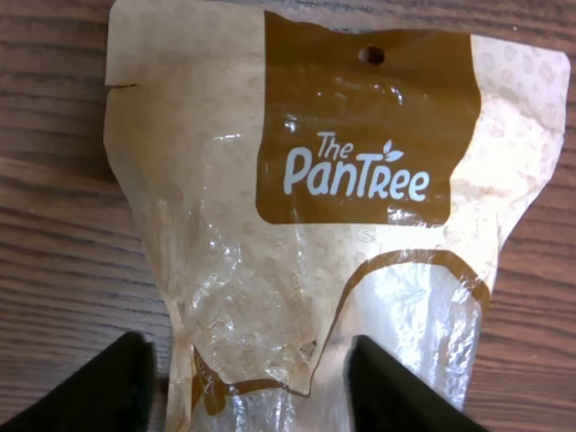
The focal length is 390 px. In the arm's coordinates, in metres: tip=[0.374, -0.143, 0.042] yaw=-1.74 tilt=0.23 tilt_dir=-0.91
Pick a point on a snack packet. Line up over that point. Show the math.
Snack packet: at (334, 156)
Spot straight below the gripper: (228, 309)
Error right in the picture ≈ 0.032 m
Error up in the picture ≈ 0.045 m
Picture right, in the arm's axes = (cos(yaw), sin(yaw)) = (cos(-1.74), sin(-1.74)) = (-0.168, -0.986)
Picture up, in the arm's axes = (-sin(yaw), cos(yaw)) = (0.986, -0.168)
Move = error right * picture right + error up * picture up = 0.032 * (-0.168, -0.986) + 0.045 * (0.986, -0.168) = (0.039, -0.039) m
New position = tip + move = (0.374, -0.143) + (0.039, -0.039) = (0.413, -0.182) m
Length of the move = sqrt(0.039^2 + (-0.039)^2) = 0.055 m
Lined up before moving (within 0.02 m)? 0.055 >= 0.02, so no
